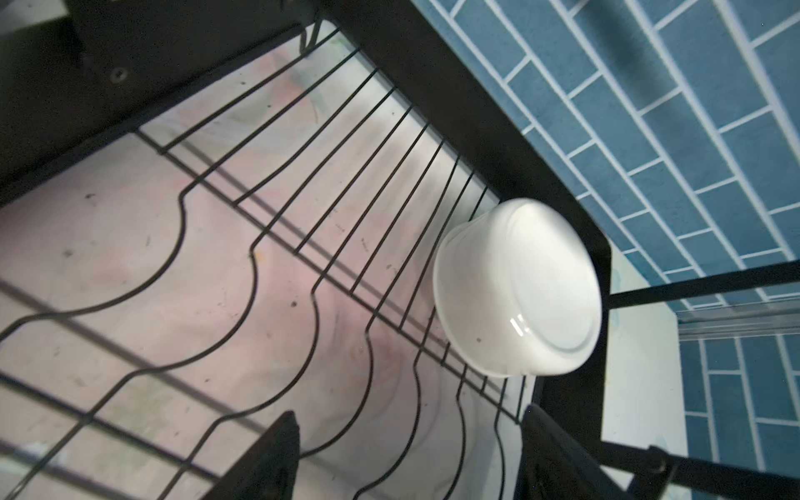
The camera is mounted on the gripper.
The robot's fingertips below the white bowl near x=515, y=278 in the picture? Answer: Yes.
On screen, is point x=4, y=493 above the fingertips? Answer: No.
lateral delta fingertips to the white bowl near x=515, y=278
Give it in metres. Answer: 0.060 metres right.
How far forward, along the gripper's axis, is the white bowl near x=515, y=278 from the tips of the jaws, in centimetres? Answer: 7.2 centimetres.
